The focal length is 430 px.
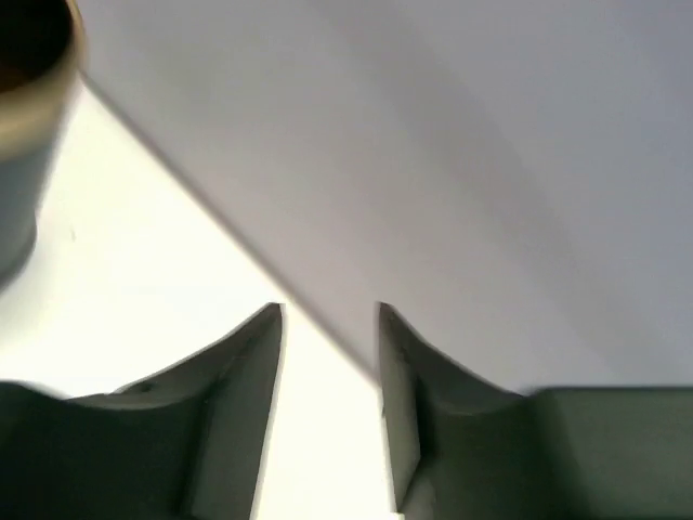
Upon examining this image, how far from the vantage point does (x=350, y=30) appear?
41.3cm

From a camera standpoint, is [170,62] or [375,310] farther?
[375,310]

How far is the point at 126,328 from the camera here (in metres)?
0.479

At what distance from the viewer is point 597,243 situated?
436mm

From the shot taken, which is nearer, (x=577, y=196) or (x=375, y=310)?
(x=577, y=196)

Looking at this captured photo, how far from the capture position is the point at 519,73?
1.242ft

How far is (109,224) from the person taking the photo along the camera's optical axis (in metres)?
0.519

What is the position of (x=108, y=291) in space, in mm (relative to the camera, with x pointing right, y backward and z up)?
(-274, -484, -29)

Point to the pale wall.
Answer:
[487,163]

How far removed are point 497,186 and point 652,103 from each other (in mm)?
145

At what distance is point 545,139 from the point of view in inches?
15.75

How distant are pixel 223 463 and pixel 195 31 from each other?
1.720 ft

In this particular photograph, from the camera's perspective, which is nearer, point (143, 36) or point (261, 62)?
point (261, 62)

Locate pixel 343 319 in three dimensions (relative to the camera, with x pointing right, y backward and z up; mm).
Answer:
(-5, -644, -79)

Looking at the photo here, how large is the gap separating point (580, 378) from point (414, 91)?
41.1 centimetres

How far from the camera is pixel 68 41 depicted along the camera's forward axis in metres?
0.287

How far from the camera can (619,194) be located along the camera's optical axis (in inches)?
15.79

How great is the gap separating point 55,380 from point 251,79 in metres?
0.379
